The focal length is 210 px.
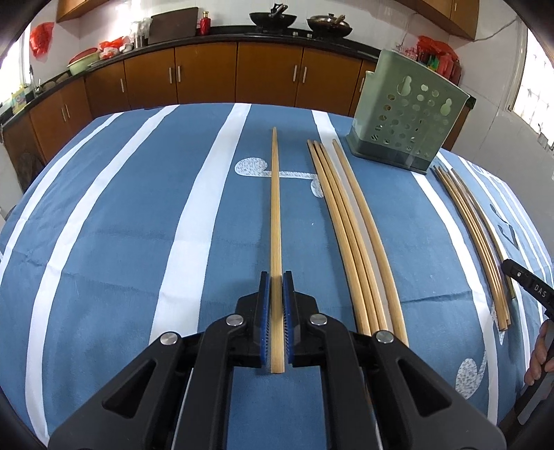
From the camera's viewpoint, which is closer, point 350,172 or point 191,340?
point 191,340

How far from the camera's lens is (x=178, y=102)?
1.107 metres

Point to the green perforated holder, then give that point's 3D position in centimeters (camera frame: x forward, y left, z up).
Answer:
[409,121], at (19.9, -16.0, 12.4)

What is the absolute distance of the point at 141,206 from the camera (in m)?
0.157

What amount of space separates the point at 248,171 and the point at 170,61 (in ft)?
4.235

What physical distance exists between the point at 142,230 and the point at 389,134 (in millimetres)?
278

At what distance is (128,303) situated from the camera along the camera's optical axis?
10.6 cm

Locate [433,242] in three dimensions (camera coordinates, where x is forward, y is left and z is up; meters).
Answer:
(0.169, -0.155, -0.017)

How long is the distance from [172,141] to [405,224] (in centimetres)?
27.7

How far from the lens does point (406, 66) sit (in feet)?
0.469

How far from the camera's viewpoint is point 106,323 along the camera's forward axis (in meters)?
0.093

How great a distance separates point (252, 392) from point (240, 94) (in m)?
1.386

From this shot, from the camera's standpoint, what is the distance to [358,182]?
0.693 feet

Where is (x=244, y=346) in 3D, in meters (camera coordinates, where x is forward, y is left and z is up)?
(0.063, 0.011, -0.041)

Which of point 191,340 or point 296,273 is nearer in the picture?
point 191,340

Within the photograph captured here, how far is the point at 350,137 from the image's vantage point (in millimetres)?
263

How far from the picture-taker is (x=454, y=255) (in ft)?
0.526

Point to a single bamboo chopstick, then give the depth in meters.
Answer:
[275,208], 0.166 meters

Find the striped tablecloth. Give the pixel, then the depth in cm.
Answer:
(139, 242), 13.5 cm

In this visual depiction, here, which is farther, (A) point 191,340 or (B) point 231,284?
(B) point 231,284
